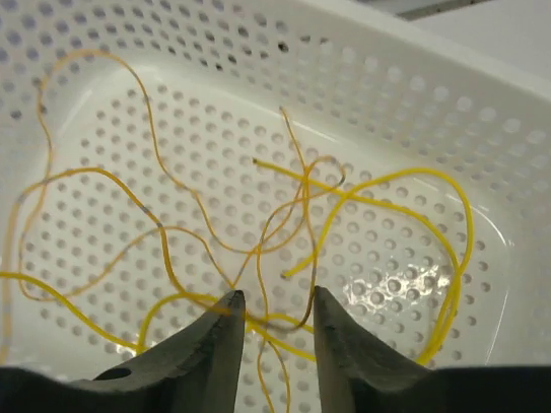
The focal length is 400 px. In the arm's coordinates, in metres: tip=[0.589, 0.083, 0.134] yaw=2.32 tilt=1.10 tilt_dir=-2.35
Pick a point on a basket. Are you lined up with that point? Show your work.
Basket: at (534, 152)
Going straight down, the gripper lands at: (296, 312)
Gap right in the image ≈ 0.116 m
Gap up in the image ≈ 0.069 m
Image right, in the arm's axes = (cos(yaw), sin(yaw)) = (cos(2.32), sin(2.32)) = (-0.681, 0.732)
Image up, in the arm's axes = (-sin(yaw), cos(yaw)) = (-0.732, -0.681)
Move = gap right · image right + gap up · image up = 0.116 · (-0.681, 0.732) + 0.069 · (-0.732, -0.681) = (-0.130, 0.038) m
Goal = tip + move = (0.589, 0.083) + (-0.130, 0.038) = (0.459, 0.121) m
Length of the move = √((-0.130)² + 0.038²) = 0.135 m
Lined up (within 0.02 m)? 0.135 ≥ 0.02, so no
